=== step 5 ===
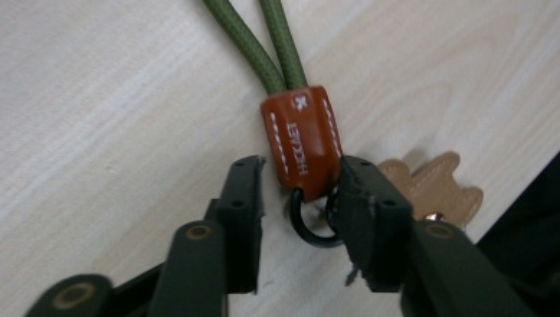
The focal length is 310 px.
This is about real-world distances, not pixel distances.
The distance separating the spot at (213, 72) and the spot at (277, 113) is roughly 3 cm.
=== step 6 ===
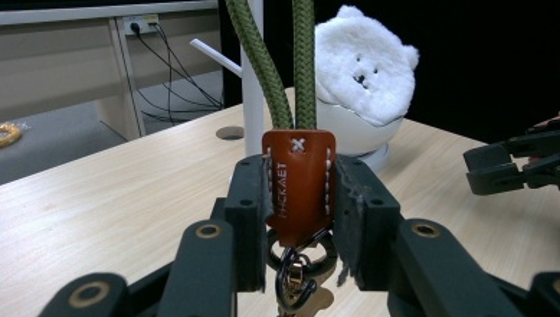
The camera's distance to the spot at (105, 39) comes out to 134 cm.
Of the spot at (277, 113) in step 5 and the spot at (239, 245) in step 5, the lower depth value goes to the spot at (239, 245) in step 5.
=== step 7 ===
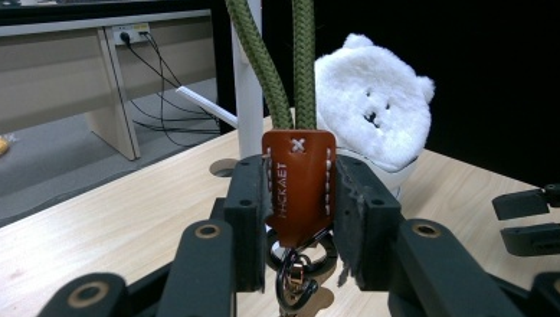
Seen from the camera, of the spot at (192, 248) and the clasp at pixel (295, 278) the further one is the clasp at pixel (295, 278).
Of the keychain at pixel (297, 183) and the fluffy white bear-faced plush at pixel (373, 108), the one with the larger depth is the fluffy white bear-faced plush.
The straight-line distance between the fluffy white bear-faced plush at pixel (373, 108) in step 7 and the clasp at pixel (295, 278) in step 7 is 26 cm.
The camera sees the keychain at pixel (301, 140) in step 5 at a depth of 11 cm.
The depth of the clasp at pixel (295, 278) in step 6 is 10 cm.
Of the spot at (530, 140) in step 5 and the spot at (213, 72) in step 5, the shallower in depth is the spot at (213, 72) in step 5.
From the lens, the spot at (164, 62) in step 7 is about 153 cm away.
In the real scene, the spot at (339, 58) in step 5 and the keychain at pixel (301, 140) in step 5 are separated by 4 cm, point to point.
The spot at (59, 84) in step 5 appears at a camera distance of 10 cm.
